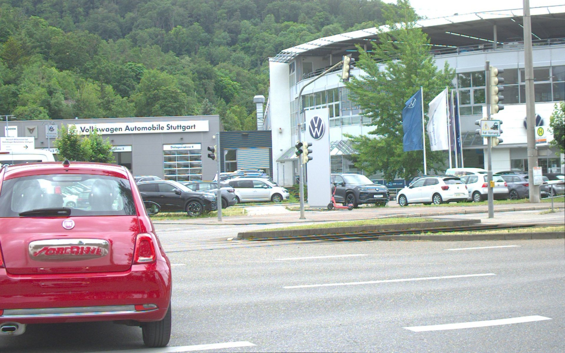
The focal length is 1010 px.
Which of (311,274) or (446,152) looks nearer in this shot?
(311,274)

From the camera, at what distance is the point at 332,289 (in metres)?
12.0

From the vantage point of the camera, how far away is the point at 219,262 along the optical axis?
51.2 feet

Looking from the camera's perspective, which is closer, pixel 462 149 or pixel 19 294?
pixel 19 294

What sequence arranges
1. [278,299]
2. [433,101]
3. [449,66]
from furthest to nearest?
1. [449,66]
2. [433,101]
3. [278,299]

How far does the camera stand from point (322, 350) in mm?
8154

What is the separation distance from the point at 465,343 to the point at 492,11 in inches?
2665

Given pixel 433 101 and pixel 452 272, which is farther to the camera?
pixel 433 101

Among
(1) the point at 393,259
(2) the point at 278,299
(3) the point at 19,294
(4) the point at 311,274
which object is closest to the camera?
(3) the point at 19,294

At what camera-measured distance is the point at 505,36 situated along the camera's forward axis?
7589 centimetres

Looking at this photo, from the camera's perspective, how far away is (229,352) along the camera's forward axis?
8.10m

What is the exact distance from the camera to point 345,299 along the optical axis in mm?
11107

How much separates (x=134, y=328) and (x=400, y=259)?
887 cm

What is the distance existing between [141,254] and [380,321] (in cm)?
323

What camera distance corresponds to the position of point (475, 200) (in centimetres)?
4817

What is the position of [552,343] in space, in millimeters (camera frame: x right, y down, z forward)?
(2312, 1439, 8579)

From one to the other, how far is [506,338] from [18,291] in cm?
419

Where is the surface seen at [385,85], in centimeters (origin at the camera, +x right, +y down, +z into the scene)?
(716, -592, 6890)

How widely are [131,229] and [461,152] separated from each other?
6371cm

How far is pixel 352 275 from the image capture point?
535 inches

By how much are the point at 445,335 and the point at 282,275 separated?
4776 mm

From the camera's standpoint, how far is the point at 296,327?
9.44 meters

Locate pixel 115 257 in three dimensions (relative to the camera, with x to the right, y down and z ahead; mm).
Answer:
(-1209, 618, 7375)
